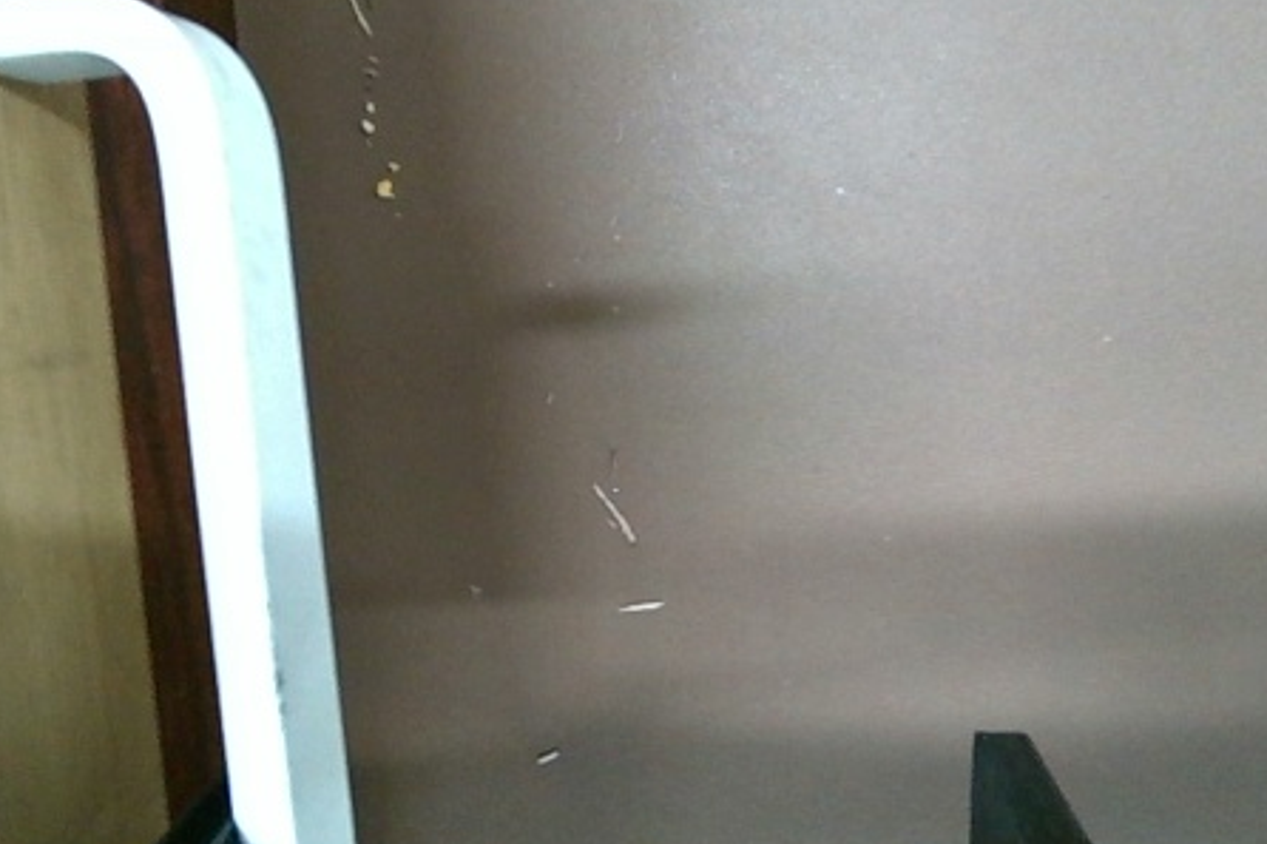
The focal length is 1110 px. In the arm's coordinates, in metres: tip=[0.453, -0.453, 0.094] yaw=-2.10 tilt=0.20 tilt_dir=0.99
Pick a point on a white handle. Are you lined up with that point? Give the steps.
White handle: at (32, 32)
Spot straight below the gripper: (762, 565)
Offset right in the picture ≈ -0.060 m
Offset up in the picture ≈ 0.103 m
Picture right, in the arm's axes = (cos(yaw), sin(yaw)) = (cos(-2.10), sin(-2.10)) = (-0.505, -0.863)
Picture up, in the arm's axes = (-sin(yaw), cos(yaw)) = (0.863, -0.505)
Move = offset right × picture right + offset up × picture up = -0.060 × (-0.505, -0.863) + 0.103 × (0.863, -0.505) = (0.119, 0.000) m
Goal = tip + move = (0.453, -0.453) + (0.119, 0.000) = (0.572, -0.453) m
Length of the move = √(0.119² + 0.000²) = 0.119 m
Lined up (within 0.02 m)? 0.119 ≥ 0.02, so no
